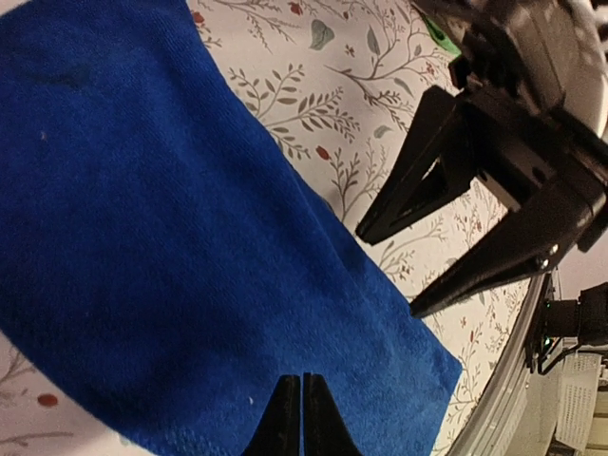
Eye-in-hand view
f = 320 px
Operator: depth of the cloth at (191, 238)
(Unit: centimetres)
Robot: 11.7cm
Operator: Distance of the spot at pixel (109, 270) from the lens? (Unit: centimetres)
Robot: 9.8cm
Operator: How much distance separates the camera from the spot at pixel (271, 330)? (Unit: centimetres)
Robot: 13.2cm
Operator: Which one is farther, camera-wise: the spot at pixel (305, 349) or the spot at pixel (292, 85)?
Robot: The spot at pixel (292, 85)
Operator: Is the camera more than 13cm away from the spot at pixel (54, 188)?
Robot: No
